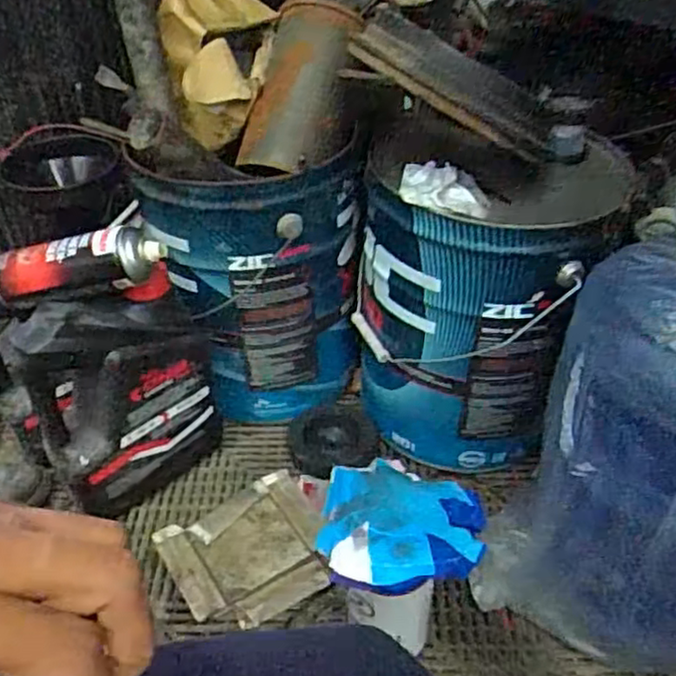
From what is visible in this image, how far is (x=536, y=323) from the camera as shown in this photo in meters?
0.74

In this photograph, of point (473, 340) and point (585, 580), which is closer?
point (585, 580)

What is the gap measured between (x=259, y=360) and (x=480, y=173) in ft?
1.21

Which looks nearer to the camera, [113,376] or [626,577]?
[626,577]

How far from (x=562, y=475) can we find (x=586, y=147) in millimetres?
377

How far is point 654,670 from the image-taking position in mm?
694

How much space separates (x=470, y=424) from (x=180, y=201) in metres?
0.44

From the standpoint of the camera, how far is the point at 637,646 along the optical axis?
0.68m

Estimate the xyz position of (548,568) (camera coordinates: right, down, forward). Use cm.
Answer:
(20.8, 22.8, 68.9)

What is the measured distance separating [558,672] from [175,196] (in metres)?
0.65

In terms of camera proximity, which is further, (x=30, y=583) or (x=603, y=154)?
(x=603, y=154)

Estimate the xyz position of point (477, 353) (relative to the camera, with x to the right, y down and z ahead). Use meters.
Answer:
(0.151, 0.017, 0.755)

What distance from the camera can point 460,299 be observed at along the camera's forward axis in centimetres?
72.8

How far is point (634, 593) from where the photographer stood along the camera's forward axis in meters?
0.64

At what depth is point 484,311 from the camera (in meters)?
0.72

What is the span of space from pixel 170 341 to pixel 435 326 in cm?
30.2

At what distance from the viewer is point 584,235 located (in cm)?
68.6

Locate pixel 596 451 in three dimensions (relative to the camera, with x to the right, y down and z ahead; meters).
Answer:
(0.213, 0.094, 0.574)

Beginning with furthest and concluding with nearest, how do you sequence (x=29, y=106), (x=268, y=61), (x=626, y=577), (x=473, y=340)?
(x=29, y=106), (x=268, y=61), (x=473, y=340), (x=626, y=577)

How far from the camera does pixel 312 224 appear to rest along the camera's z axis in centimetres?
80.8

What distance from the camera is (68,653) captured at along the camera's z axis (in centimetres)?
21.5

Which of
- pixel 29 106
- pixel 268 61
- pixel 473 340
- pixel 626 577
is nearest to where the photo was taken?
pixel 626 577

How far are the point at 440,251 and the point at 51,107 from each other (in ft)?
1.98
